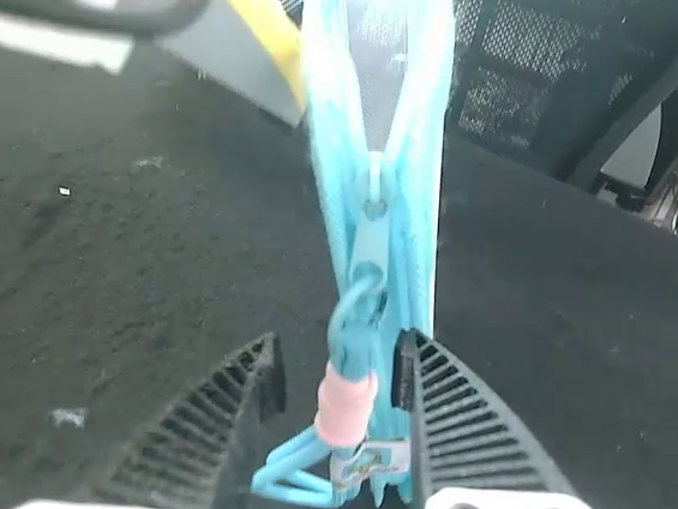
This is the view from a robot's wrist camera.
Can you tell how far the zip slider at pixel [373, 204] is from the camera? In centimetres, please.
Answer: The depth is 13.2 centimetres.
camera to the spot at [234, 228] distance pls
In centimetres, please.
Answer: Looks like 34.5 centimetres.
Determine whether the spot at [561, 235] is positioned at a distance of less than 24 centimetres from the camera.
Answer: no
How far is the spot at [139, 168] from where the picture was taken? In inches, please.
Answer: Roughly 14.8 inches from the viewpoint.
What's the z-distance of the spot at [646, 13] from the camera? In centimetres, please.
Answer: Depth: 38.4 centimetres.
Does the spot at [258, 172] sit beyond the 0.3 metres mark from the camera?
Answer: yes
